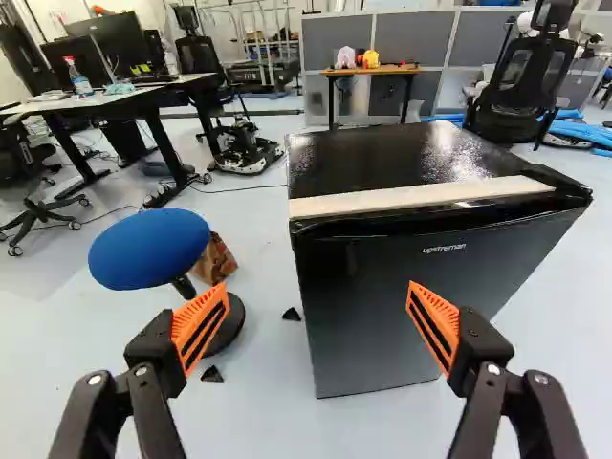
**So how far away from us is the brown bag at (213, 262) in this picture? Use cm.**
about 112.3cm

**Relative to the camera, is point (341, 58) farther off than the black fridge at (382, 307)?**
yes

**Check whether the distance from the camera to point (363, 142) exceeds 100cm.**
no

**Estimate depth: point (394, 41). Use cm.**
about 245.1cm

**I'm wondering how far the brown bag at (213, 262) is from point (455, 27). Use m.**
about 3.260m

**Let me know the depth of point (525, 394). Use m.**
about 0.098m

